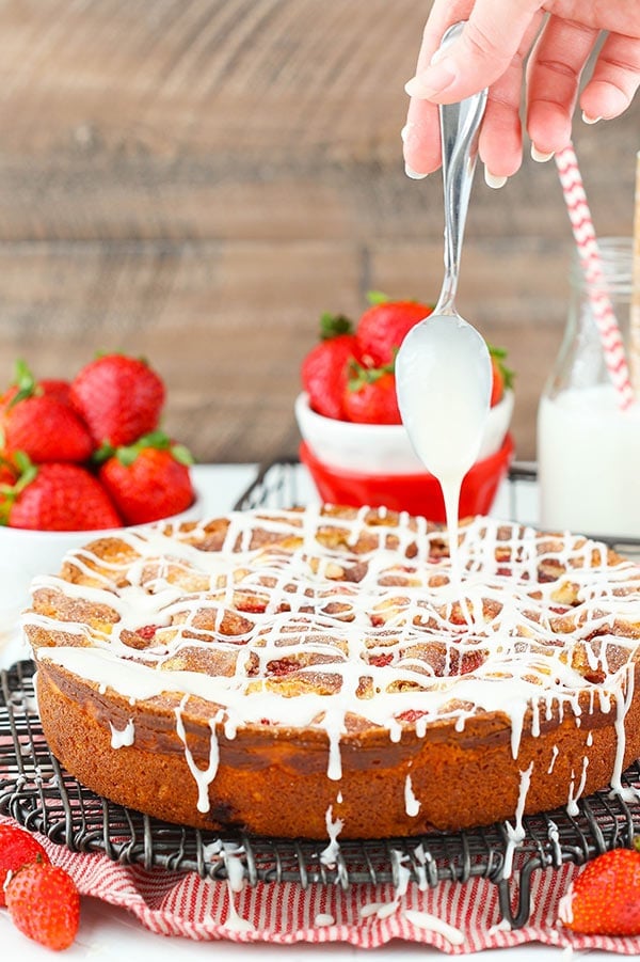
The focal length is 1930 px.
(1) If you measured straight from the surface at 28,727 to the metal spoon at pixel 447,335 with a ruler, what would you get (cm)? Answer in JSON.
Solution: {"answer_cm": 21.3}
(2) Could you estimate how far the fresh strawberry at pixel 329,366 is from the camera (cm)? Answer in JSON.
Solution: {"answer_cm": 89.1}
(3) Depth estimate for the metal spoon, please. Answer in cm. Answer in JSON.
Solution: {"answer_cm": 72.4}
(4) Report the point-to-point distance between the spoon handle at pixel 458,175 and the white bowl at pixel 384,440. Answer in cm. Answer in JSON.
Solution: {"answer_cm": 18.5}
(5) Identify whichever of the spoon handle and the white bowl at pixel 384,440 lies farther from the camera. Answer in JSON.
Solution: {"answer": "white bowl"}
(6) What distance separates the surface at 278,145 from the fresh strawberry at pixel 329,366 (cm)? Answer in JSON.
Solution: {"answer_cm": 25.7}
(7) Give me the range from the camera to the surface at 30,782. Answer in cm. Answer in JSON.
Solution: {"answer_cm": 68.9}
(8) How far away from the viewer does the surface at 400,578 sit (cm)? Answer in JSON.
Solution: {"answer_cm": 75.7}
